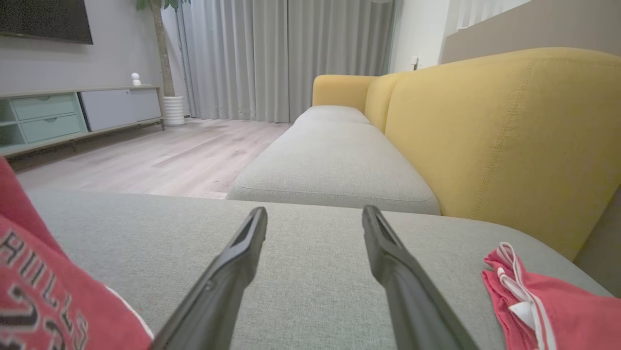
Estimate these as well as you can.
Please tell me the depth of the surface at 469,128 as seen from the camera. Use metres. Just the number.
0.55
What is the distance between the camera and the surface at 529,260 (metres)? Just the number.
0.32
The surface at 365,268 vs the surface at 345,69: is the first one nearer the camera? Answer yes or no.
Yes.
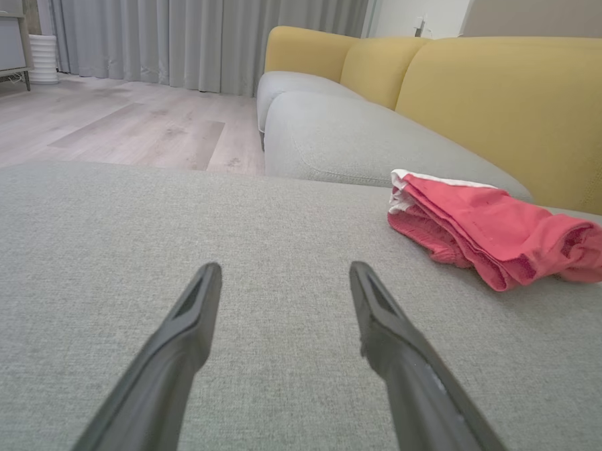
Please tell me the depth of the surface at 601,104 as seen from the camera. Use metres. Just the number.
0.69
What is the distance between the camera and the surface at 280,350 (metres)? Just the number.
0.19
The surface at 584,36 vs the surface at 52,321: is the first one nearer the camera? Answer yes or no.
No.
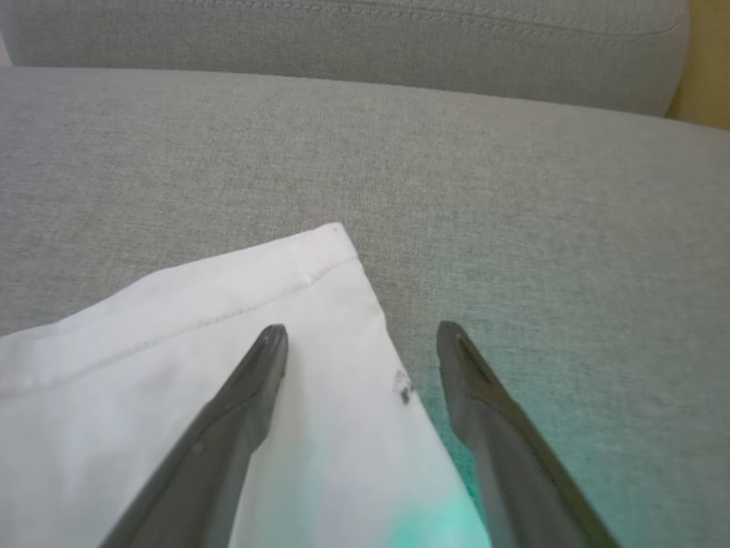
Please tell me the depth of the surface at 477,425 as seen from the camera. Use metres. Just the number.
0.08
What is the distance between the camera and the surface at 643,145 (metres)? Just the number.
0.16
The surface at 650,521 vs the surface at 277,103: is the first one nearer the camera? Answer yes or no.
Yes.
